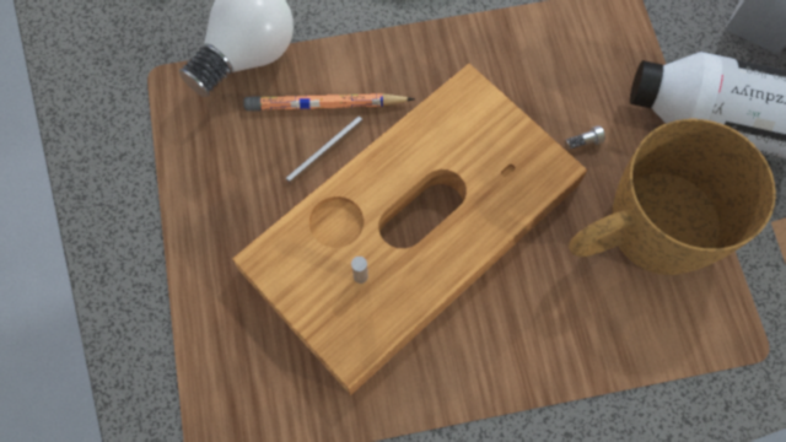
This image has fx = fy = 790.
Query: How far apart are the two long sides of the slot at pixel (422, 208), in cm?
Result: 3.0
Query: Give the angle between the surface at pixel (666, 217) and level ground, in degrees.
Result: 0
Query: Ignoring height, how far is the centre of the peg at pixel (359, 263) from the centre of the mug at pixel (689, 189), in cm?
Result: 20.3
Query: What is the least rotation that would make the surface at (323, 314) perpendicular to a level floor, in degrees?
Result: 90
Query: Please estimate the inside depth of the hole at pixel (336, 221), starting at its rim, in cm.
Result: 0.6
